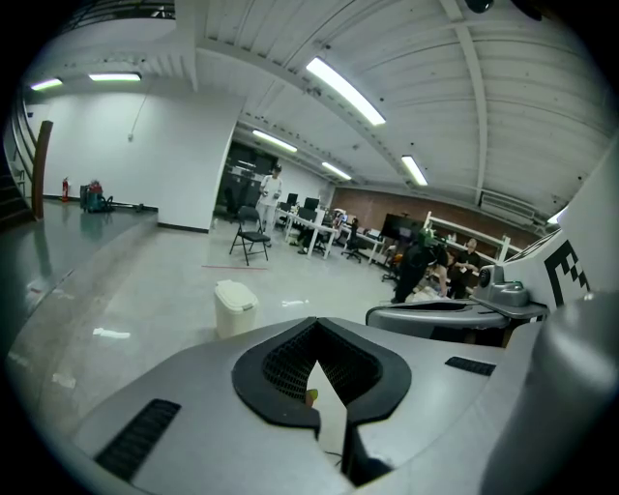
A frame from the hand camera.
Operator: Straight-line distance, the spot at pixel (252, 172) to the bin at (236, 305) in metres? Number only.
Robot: 5.32
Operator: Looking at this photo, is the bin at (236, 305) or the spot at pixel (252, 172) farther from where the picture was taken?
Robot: spot at pixel (252, 172)
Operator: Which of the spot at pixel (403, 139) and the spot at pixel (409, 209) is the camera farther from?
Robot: spot at pixel (409, 209)
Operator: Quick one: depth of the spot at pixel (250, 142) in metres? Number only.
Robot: 3.89
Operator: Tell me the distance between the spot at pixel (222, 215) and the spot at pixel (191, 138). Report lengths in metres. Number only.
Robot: 2.82
